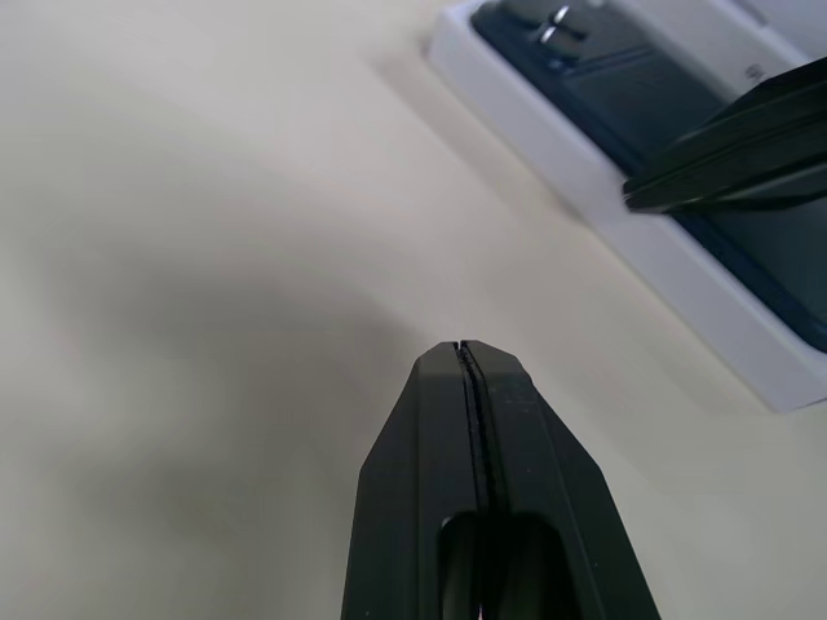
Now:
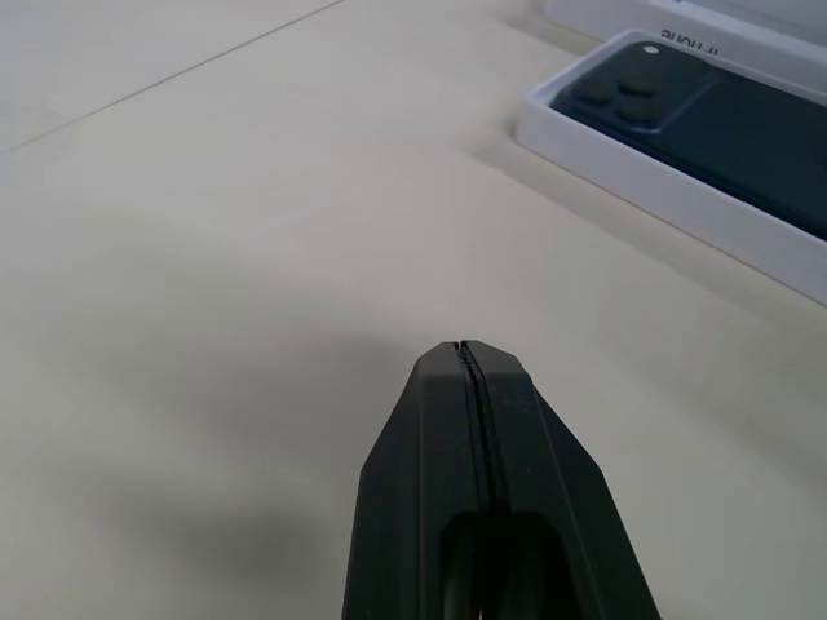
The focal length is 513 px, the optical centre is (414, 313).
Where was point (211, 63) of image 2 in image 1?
out of view
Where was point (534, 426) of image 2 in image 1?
on the gripper
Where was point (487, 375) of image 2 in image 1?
on the gripper
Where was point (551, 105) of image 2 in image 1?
moved
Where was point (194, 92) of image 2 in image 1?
out of view
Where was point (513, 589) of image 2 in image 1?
on the gripper
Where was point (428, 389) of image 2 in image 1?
on the gripper
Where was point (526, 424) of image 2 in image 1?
on the gripper
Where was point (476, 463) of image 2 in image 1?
on the gripper
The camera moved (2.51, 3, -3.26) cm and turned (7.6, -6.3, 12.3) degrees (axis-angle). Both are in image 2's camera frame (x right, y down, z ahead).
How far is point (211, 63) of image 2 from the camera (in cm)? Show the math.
Match in image 1: out of view, so can't triangulate
Depth ≈ 23.4 cm
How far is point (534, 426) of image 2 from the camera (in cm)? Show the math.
Match in image 1: it moves with the camera, so can't triangulate
Depth ≈ 6.7 cm
